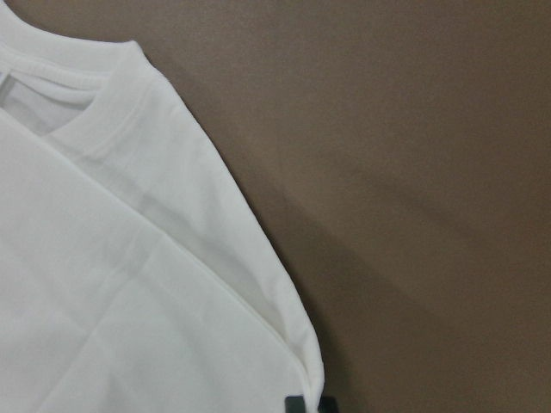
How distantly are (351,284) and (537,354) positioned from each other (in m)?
0.079

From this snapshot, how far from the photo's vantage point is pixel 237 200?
19.3cm

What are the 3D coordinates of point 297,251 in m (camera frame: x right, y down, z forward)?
(0.010, 0.022, 0.187)

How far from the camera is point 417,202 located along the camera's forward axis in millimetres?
177

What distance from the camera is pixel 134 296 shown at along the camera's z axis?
19.9cm

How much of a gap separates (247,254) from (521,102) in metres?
0.137

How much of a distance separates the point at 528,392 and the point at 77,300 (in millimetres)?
212

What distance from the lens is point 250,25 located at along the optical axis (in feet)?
0.660

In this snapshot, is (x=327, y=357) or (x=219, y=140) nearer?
(x=327, y=357)

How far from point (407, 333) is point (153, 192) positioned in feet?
0.458

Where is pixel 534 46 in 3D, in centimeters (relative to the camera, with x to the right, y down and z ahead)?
(11.1, -6.8, 17.0)

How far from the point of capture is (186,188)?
20.1cm

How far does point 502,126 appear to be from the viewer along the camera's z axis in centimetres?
17.1

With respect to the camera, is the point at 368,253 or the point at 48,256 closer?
the point at 368,253

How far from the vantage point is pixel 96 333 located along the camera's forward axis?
0.663ft

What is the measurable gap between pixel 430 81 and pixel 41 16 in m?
0.221

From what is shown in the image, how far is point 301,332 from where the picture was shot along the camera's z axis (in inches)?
6.59

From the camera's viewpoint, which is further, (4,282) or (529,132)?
(4,282)

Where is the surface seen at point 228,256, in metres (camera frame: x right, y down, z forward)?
(-0.023, 0.025, 0.191)

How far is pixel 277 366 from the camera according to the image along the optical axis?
0.171 meters

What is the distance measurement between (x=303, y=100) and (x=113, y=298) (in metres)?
0.137
